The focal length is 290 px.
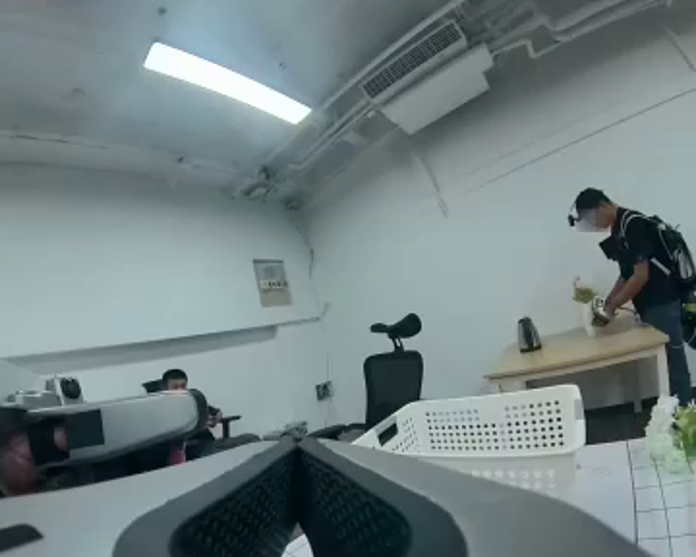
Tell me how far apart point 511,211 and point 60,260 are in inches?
152.73

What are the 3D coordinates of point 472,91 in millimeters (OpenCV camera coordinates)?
(1146, -1659, 2364)

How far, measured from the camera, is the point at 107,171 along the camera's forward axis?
7.323ft

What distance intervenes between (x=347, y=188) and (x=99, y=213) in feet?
8.947

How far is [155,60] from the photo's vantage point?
1315 mm

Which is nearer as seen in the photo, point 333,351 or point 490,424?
point 490,424

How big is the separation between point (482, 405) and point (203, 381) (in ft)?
8.516

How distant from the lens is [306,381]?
3.362 meters

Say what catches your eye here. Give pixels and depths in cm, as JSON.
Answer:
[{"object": "basket", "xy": [497, 428], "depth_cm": 53.7}]

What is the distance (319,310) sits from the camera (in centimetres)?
384.4

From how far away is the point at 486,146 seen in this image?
2.586 metres

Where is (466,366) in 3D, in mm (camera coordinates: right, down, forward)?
(1150, 818, 2673)

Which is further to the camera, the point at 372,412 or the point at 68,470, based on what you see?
the point at 372,412

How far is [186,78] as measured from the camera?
1.533 metres

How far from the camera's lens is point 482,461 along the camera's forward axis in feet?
1.092

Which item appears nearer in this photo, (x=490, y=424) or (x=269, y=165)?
(x=490, y=424)

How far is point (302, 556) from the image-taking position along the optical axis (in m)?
0.459

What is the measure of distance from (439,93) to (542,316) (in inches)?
80.98
